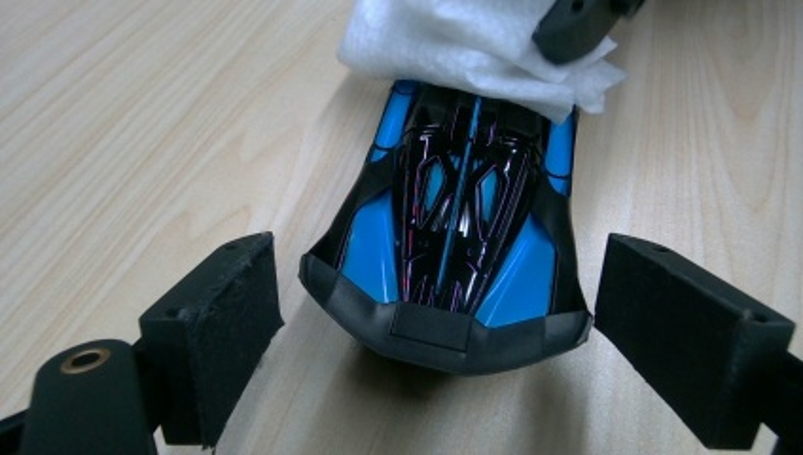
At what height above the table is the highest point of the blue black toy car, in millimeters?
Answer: 34 mm.
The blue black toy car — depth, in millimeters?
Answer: 104 mm.
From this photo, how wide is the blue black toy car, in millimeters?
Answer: 63 mm.
